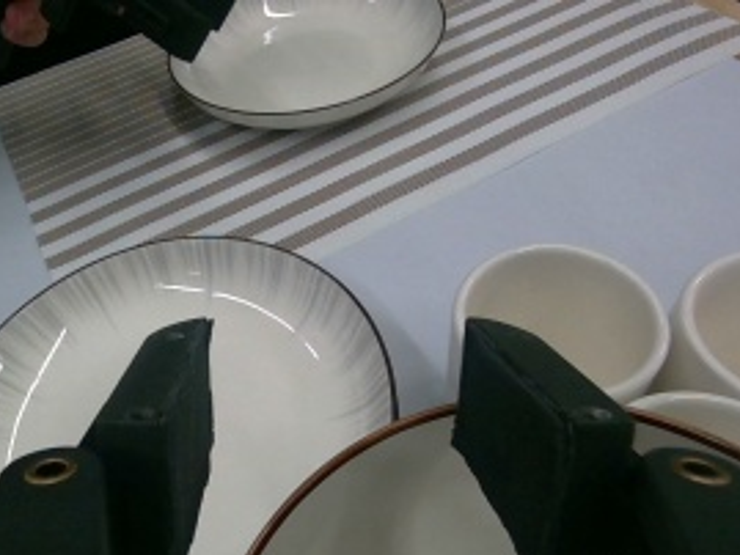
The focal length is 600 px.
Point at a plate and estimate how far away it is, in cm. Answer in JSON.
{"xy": [303, 377], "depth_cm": 25.0}
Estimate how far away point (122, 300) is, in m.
0.282
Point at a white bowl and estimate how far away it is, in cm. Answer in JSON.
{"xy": [306, 61], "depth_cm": 41.3}
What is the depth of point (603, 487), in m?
0.070
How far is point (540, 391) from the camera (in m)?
0.075
